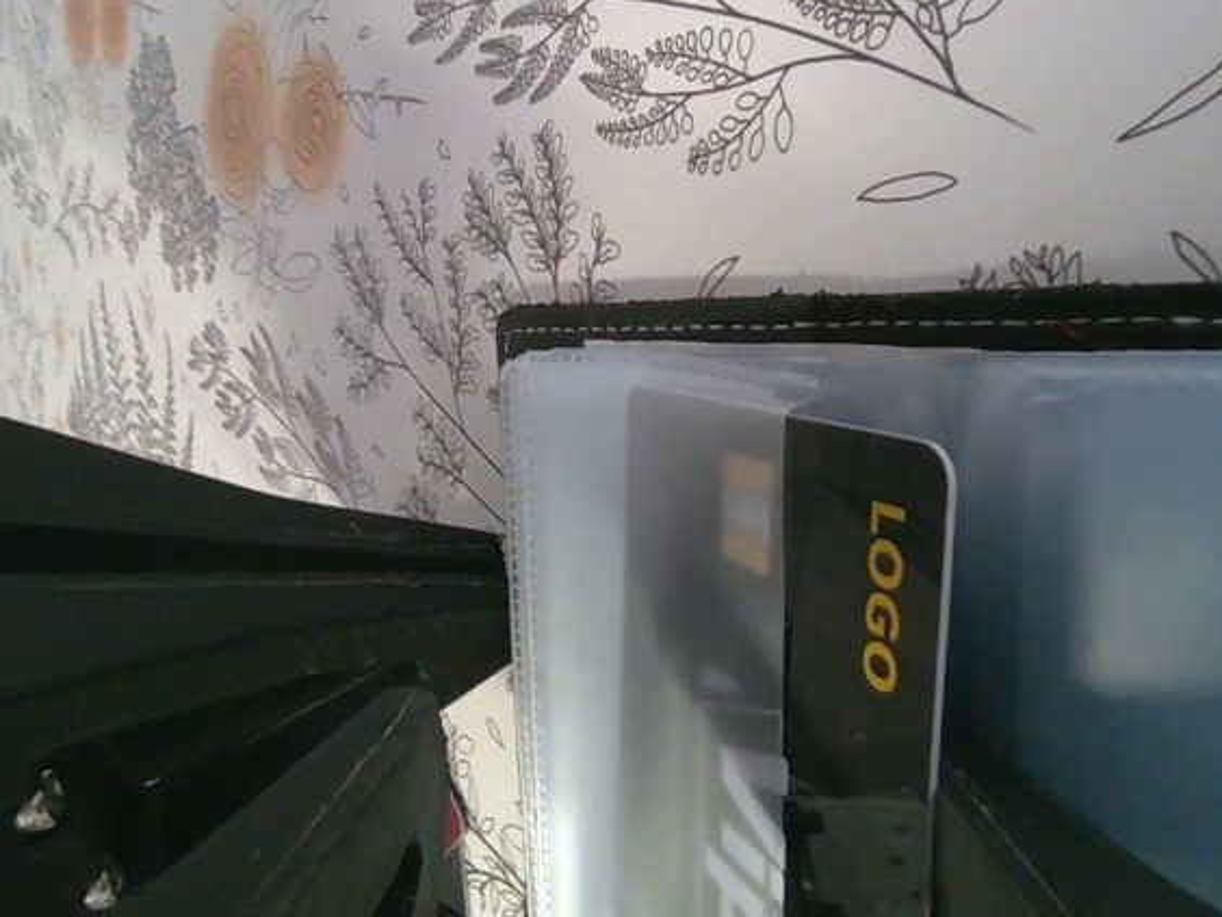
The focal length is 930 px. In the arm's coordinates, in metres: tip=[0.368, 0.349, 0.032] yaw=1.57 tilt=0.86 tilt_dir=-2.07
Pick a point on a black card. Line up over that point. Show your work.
Black card: pixel (869, 592)
Spot straight below the gripper: (735, 707)
Gap right in the image ≈ 0.022 m
Gap up in the image ≈ 0.019 m
Image right, in the arm's axes = (cos(yaw), sin(yaw)) = (cos(1.57), sin(1.57)) = (0.001, 1.000)
Image up, in the arm's axes = (-sin(yaw), cos(yaw)) = (-1.000, 0.001)
Move = gap right × image right + gap up × image up = 0.022 × (0.001, 1.000) + 0.019 × (-1.000, 0.001) = (-0.019, 0.022) m
New position = tip + move = (0.368, 0.349) + (-0.019, 0.022) = (0.349, 0.371) m
Distance to move = √((-0.019)² + 0.022²) = 0.029 m
Lined up already (within 0.02 m)? 0.029 ≥ 0.02, so no
